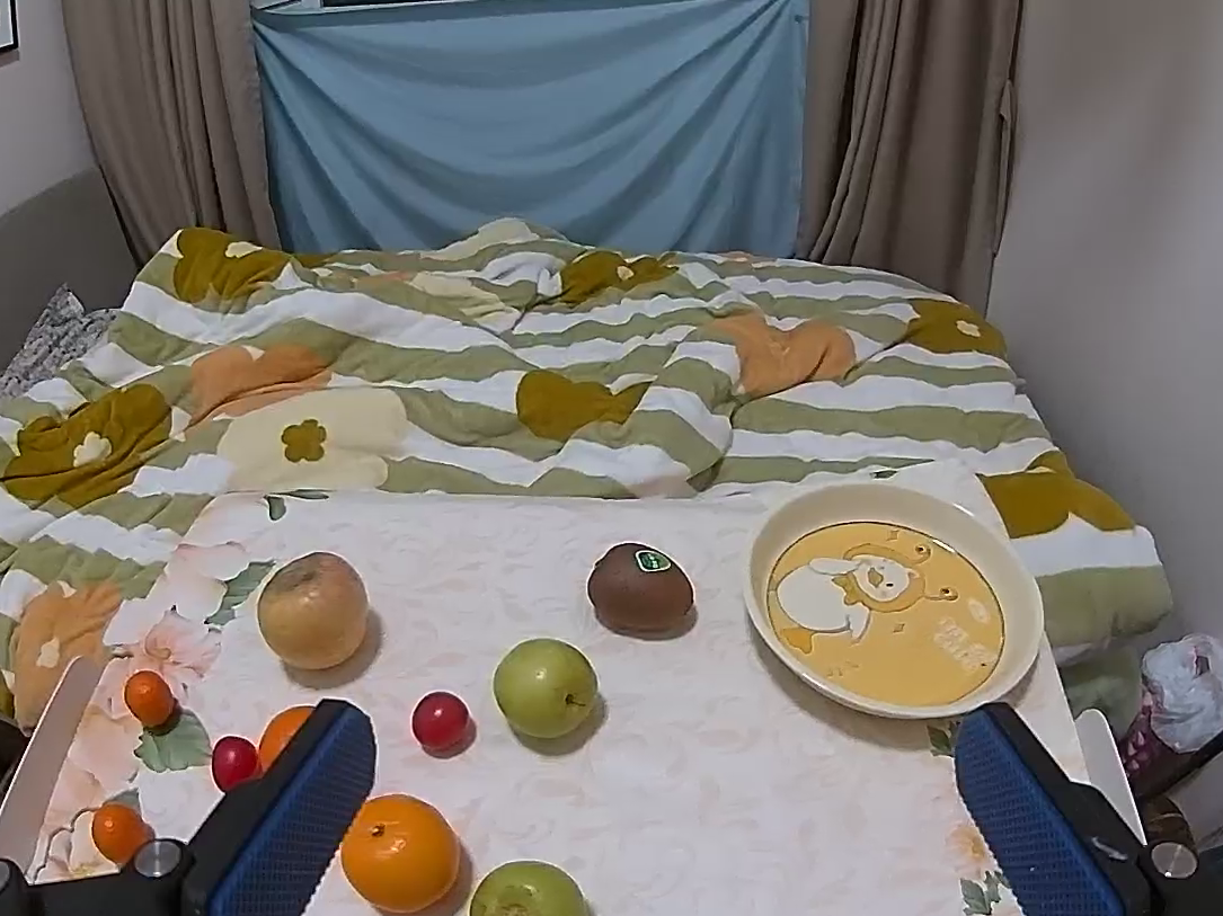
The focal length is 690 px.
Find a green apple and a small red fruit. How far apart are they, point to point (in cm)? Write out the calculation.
Green apple: at (542, 683), depth ≈ 34.6 cm
Small red fruit: at (442, 719), depth ≈ 35.0 cm
Offset in the image plane ≈ 6.2 cm
Depth offset = 35.0 − 34.6 = 0.4 cm
Total distance = √(offset in the image plane² + depth offset²) = √(6.2² + 0.4²) = 6.2 cm
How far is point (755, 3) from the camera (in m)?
1.210
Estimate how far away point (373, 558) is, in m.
0.469
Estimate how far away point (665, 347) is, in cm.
103.8
